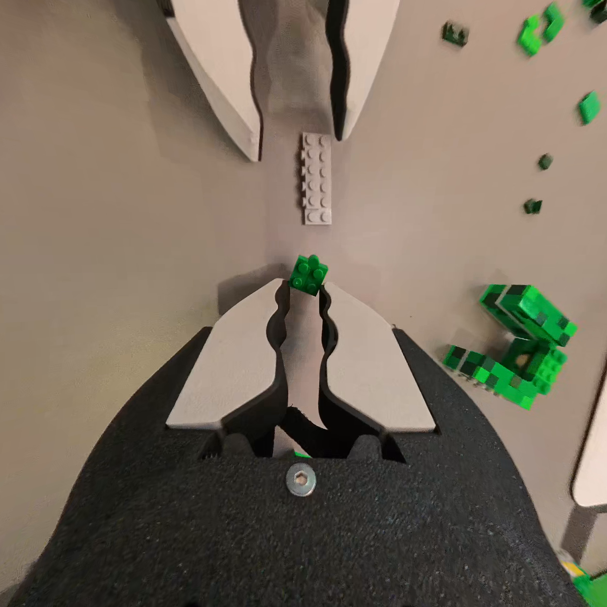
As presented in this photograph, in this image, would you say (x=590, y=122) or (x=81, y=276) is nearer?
(x=81, y=276)

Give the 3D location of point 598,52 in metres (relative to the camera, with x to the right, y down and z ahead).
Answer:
(0.216, -0.184, 0.187)

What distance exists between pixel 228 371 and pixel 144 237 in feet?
0.308

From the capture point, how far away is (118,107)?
11.8 cm

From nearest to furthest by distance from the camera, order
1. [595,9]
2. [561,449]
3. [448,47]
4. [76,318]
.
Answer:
[76,318] < [448,47] < [595,9] < [561,449]

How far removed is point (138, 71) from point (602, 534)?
0.579 meters

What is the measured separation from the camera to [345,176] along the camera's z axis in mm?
151

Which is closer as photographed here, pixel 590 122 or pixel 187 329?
pixel 187 329

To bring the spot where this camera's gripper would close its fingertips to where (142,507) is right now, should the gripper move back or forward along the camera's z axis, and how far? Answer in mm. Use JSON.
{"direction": "back", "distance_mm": 98}

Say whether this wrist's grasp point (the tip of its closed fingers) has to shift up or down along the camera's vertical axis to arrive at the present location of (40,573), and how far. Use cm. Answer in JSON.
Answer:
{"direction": "down", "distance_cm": 5.3}

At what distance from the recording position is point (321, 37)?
0.136 meters

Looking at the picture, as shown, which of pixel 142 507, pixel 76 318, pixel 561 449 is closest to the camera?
pixel 142 507

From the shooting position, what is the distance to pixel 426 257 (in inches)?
6.85

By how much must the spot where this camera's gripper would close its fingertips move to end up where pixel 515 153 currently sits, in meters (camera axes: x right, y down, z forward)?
(0.150, -0.097, 0.037)

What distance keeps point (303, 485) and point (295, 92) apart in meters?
0.173

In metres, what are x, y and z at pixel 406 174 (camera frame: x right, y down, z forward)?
(0.065, -0.082, 0.161)

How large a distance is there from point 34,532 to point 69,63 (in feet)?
0.751

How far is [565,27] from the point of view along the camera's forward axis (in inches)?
6.93

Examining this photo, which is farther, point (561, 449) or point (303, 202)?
point (561, 449)

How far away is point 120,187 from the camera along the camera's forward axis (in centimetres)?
12.2

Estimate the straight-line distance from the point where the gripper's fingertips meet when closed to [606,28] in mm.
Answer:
294

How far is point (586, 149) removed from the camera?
0.648ft

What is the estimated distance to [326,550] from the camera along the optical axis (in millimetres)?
41

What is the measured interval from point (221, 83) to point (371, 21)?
62mm

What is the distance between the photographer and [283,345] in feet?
0.512

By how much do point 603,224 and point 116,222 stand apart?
35.6cm

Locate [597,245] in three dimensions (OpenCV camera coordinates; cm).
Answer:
(25.0, -4.9, 21.7)
